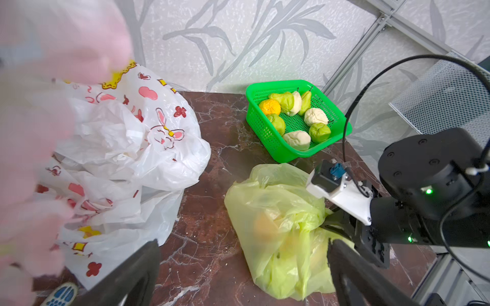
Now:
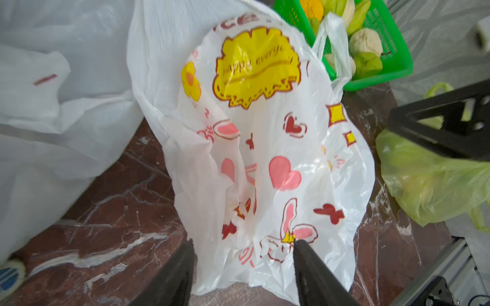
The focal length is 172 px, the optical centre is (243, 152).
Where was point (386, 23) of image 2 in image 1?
[326, 102]
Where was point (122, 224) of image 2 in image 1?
[169, 282]
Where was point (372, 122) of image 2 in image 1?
hidden
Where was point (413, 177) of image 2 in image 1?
hidden
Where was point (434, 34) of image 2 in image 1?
[362, 100]
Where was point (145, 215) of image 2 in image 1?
[183, 273]
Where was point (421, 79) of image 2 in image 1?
[366, 129]
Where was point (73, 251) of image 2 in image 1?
out of view
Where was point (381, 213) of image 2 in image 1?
hidden
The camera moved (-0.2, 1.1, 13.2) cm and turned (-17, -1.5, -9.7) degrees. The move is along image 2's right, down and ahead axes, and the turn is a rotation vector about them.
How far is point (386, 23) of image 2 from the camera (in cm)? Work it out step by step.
Match in image 1: (326, 102)
Lens distortion: small, but non-square pixels can throw off triangulation
Estimated depth ≈ 45.6 cm
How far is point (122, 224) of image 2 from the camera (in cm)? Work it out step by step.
Match in image 1: (169, 282)
Lens distortion: small, but non-square pixels can throw off triangulation
Estimated depth ≈ 19.1 cm
